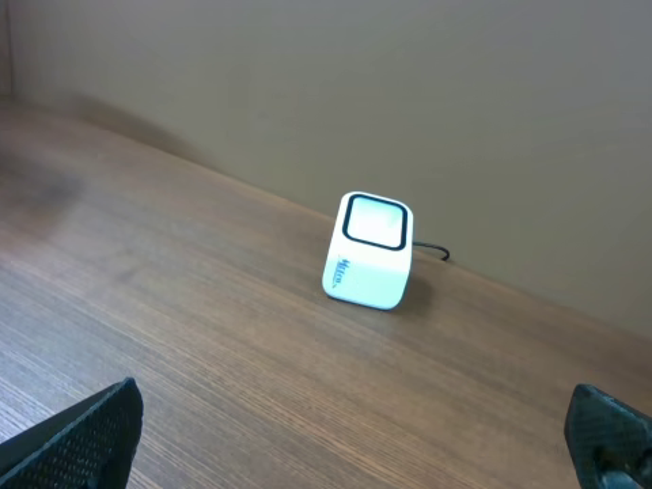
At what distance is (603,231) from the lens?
52.5 cm

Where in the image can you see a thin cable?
(431, 245)

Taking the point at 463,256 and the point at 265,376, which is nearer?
the point at 265,376

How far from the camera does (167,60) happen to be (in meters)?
0.742

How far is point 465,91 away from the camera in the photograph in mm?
547

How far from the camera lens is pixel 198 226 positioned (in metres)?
0.570

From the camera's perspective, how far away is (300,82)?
2.117ft

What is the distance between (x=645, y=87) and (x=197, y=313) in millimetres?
530

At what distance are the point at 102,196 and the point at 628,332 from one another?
2.335 feet

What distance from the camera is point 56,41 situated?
84.0 cm

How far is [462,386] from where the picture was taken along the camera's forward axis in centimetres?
39.3

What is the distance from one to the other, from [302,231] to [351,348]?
24.6 centimetres

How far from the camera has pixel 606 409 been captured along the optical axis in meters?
0.078

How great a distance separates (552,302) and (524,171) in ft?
0.604

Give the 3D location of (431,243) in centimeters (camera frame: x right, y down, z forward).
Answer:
(15.5, -0.1, 63.6)

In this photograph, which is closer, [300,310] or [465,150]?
[300,310]

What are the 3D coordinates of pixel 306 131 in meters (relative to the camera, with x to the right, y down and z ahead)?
(-0.028, -0.171, 0.667)
